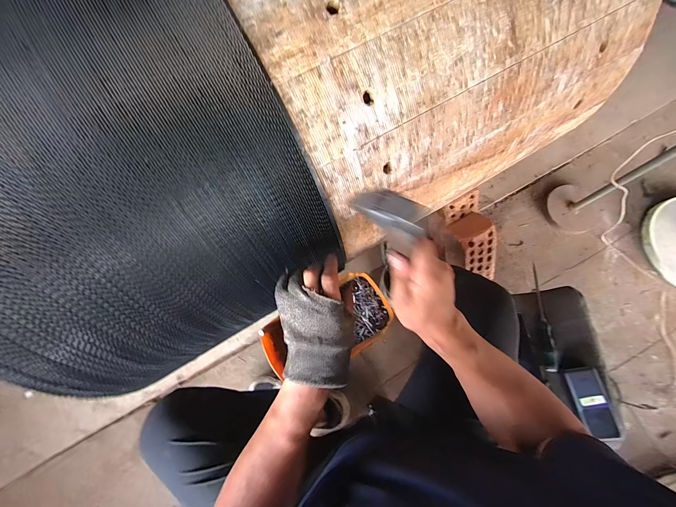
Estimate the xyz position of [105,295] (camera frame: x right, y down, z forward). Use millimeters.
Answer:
(-263, 47, 336)

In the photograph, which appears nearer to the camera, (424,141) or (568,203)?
(424,141)

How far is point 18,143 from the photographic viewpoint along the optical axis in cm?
27.4

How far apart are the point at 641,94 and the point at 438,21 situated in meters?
1.245

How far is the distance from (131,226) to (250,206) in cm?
12.5

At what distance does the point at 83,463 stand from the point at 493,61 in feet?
4.337

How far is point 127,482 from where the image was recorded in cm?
80.1

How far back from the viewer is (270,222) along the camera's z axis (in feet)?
1.230

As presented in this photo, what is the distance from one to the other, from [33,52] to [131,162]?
0.124 m

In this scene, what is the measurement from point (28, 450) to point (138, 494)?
34.6cm

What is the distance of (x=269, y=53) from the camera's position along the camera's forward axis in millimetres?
316

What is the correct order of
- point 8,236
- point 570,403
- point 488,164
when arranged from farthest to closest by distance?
point 570,403 → point 488,164 → point 8,236

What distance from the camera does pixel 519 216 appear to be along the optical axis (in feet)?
3.303

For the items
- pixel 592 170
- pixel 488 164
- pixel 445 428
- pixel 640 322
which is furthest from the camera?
pixel 592 170

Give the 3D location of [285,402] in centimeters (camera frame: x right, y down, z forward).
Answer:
(-6.3, 17.9, 35.4)

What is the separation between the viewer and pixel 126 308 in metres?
0.356

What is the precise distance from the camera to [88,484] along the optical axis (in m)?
0.821

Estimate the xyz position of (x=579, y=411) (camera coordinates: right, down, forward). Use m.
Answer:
(0.475, 0.311, 0.582)

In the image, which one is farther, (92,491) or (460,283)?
(92,491)

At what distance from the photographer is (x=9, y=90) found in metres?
0.273

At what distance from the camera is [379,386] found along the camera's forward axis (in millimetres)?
871

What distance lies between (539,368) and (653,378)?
0.565 metres

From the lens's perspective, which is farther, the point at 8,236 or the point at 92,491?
the point at 92,491
